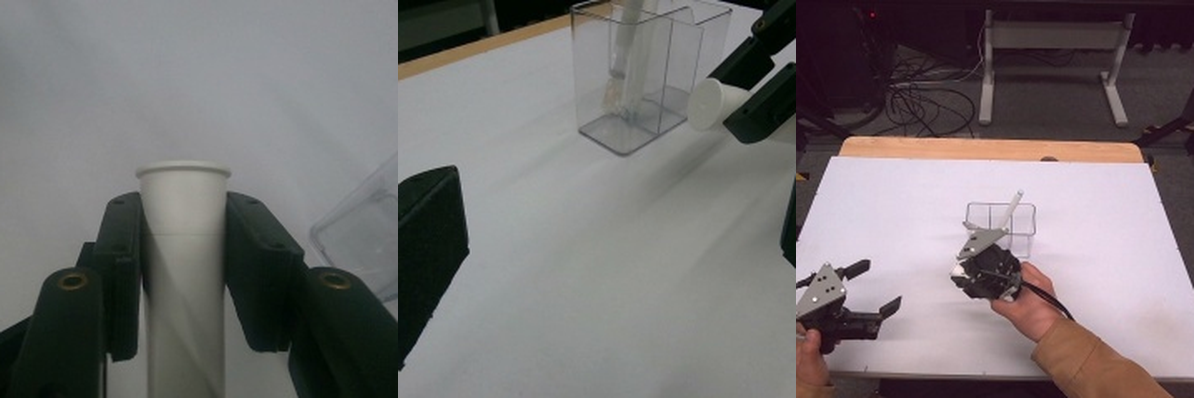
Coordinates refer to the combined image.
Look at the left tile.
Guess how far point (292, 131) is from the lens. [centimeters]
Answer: That's 22.4 cm.
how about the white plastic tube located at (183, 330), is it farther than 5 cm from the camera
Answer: Yep
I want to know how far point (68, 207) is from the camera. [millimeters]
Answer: Around 178 mm.
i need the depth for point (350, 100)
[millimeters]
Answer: Around 243 mm.
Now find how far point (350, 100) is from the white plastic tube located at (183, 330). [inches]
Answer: Around 8.3 in, point to point.
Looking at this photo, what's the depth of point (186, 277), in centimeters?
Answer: I'd estimate 7.8 cm.
